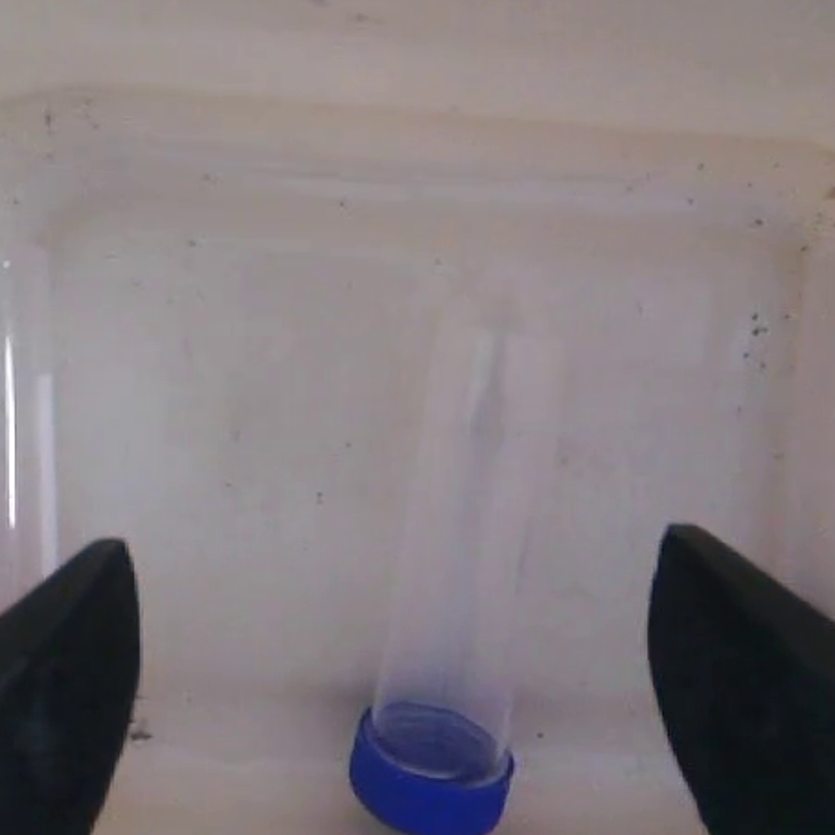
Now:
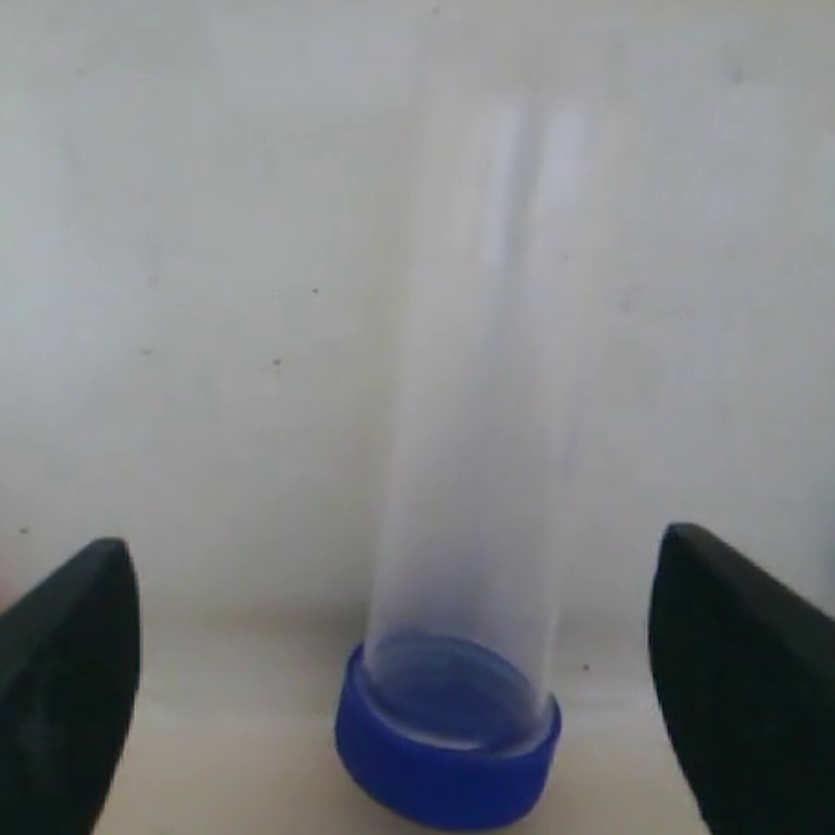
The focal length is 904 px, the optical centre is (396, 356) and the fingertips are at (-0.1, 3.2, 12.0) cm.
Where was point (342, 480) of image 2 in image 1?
[359, 583]
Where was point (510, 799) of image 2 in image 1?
[477, 818]
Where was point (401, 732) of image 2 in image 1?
[398, 766]
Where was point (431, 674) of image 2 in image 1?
[419, 729]
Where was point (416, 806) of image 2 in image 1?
[408, 819]
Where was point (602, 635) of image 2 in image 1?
[549, 712]
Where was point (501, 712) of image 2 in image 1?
[470, 756]
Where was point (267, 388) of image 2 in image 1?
[310, 515]
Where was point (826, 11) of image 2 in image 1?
[699, 268]
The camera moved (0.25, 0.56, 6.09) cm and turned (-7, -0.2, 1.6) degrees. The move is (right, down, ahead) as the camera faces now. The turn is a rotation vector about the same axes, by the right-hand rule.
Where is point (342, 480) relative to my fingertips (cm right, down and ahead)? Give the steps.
Match in image 1: (359, 583)
Lens distortion: small
Corrected for the turn = (359, 583) rotated by (7, 0.2, -1.6) degrees = (368, 469)
Parallax in x = 368 − 342 = 26 px
Pixels from centre = 368 − 396 = -28 px
Depth = (focal length × move right − pixels from centre × move ahead) / parallax = (904 × 0.25 − (-28) × 6.09) / 26 = (226 − (-170.52)) / 26 = 396.52 / 26 = 15.3 cm
Right of the camera = (x − centre x) × depth / focal length = (342 − 396) × 15.3 / 904 = -0.9 cm
Down from the camera = (y − centre y) × depth / focal length = (480 − 356) × 15.3 / 904 = 2.1 cm
Offset = (right, down, depth) − fingertips = (-0.9, 2.1, 15.3) − (-0.1, 3.2, 12.0) = (-0.8, -1.1, 3.3) cm
Between the fingers? no
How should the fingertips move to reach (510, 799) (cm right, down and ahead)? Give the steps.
Match in image 1: (477, 818)
Lens distortion: small
Corrected for the turn = (477, 818) rotated by (7, 0.2, -1.6) degrees = (487, 684)
Parallax in y = 684 − 799 = -115 px
Pixels from centre = 684 − 356 = 328 px
Depth = (focal length × move down − pixels from centre × move ahead) / parallax = (904 × 0.56 − 328 × 6.09) / (-115) = (506.24 − 1997.52) / (-115) = -1491.28 / (-115) = 13.0 cm
Right of the camera = (x − centre x) × depth / focal length = (510 − 396) × 13.0 / 904 = 1.6 cm
Down from the camera = (y − centre y) × depth / focal length = (799 − 356) × 13.0 / 904 = 6.4 cm
Offset = (right, down, depth) − fingertips = (1.6, 6.4, 13.0) − (-0.1, 3.2, 12.0) = (1.7, 3.2, 1.0) cm
Between the fingers? no
